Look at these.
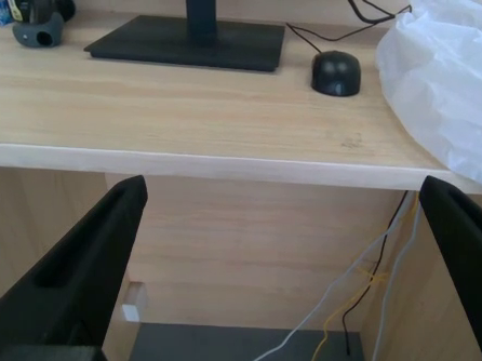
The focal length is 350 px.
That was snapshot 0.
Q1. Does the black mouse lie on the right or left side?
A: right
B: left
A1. A

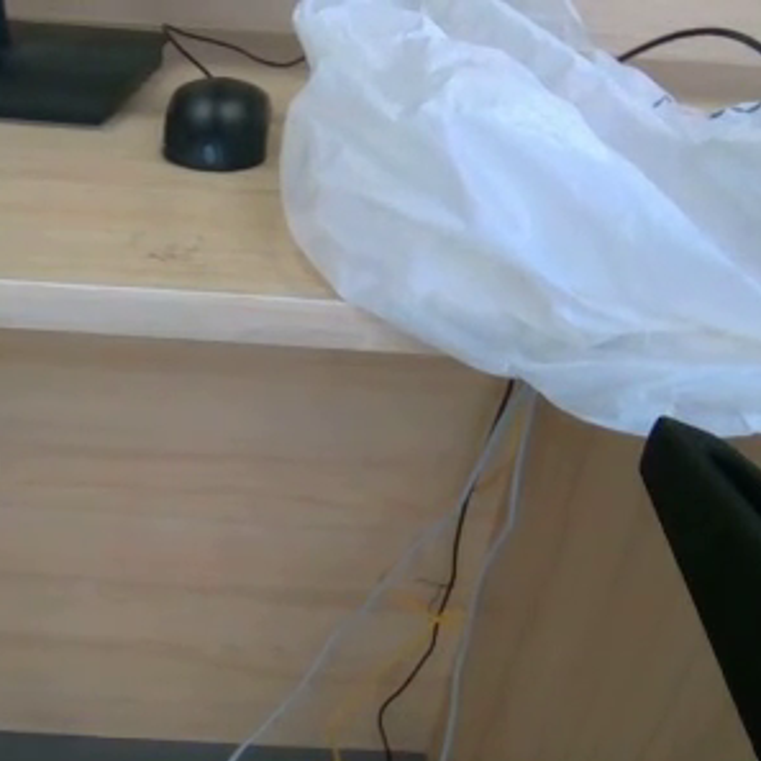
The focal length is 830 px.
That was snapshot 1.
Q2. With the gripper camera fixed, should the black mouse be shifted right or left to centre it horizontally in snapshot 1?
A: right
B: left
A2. A

